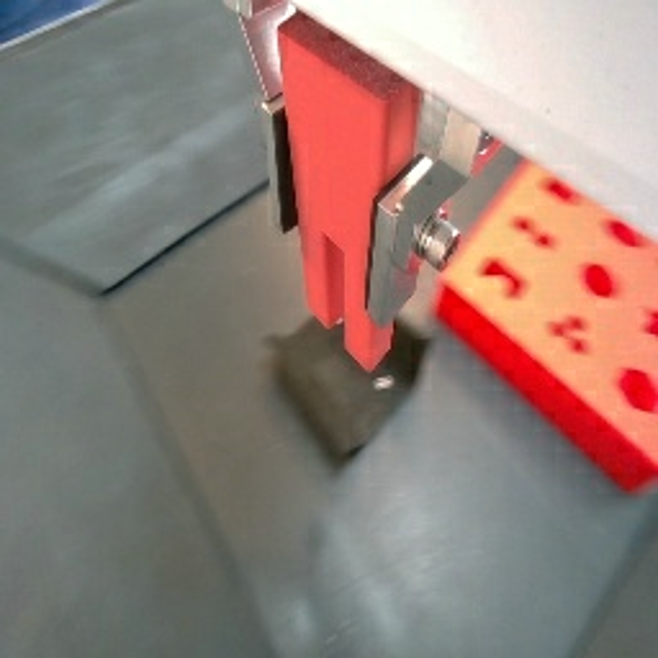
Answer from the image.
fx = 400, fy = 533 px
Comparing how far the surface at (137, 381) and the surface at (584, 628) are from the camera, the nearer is the surface at (584, 628).
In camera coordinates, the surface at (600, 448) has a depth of 15 inches.
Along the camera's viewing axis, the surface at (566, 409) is 15 inches out.
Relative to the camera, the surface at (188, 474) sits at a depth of 15 inches.
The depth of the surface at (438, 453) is 15 inches.
